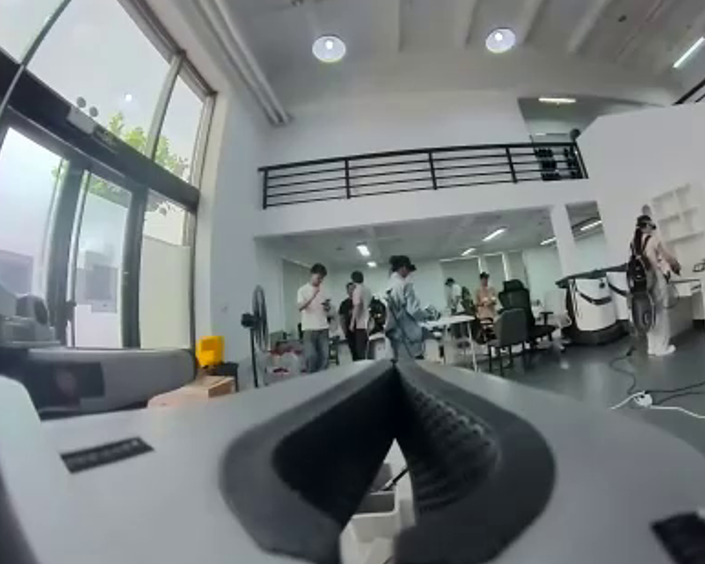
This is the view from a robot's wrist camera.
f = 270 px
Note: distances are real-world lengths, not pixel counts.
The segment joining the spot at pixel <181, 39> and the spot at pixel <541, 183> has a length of 5.7 meters.
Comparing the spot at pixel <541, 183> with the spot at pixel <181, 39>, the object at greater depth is the spot at pixel <541, 183>.
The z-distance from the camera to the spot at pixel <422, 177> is 4.2 meters.
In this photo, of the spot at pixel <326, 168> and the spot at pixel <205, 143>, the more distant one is the spot at pixel <326, 168>.
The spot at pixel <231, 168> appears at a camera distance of 3.7 meters.
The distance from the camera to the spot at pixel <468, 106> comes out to 4.0 meters.
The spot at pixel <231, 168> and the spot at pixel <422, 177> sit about 3.0 meters from each other.
